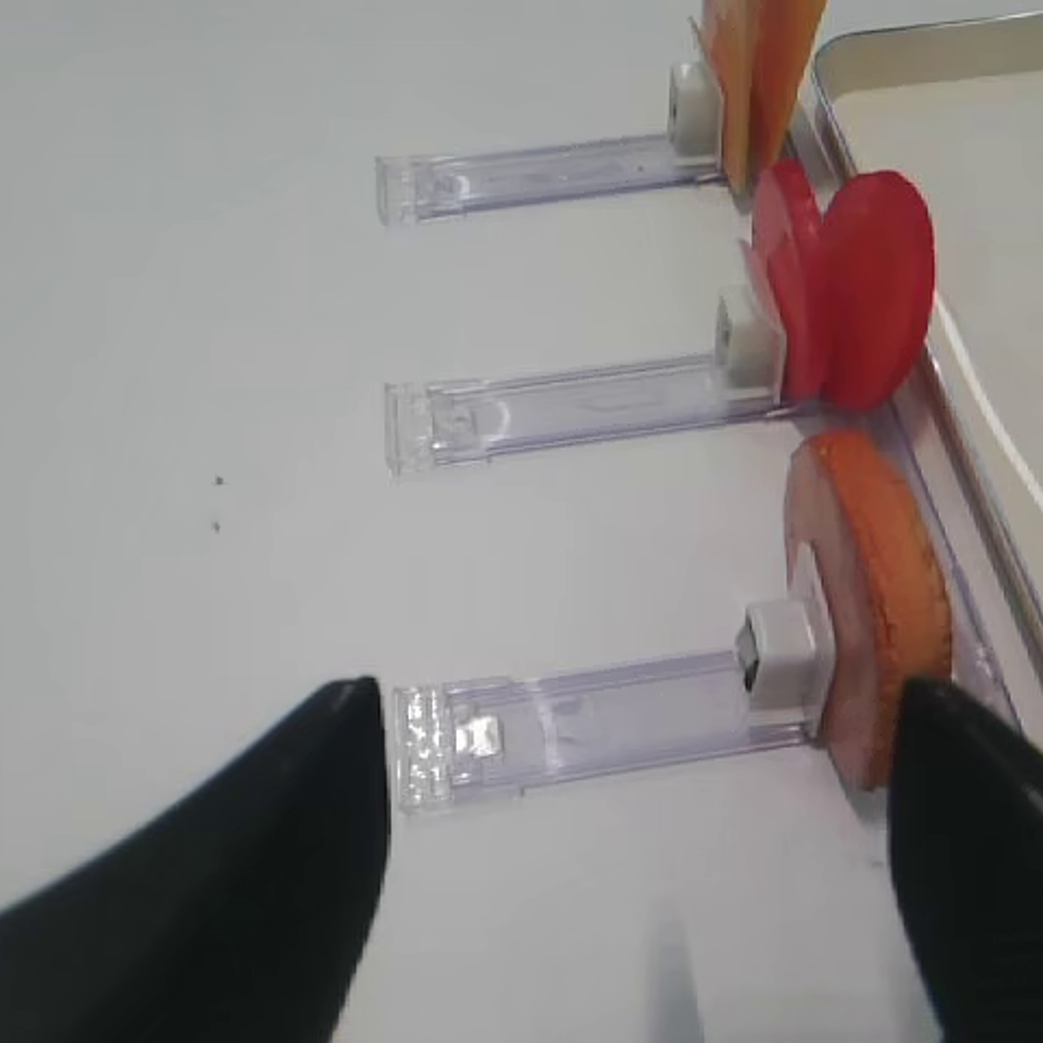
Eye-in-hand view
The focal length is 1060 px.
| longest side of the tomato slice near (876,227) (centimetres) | 8.0 |
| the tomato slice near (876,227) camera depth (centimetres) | 36.0 |
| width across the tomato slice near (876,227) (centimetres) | 3.4 |
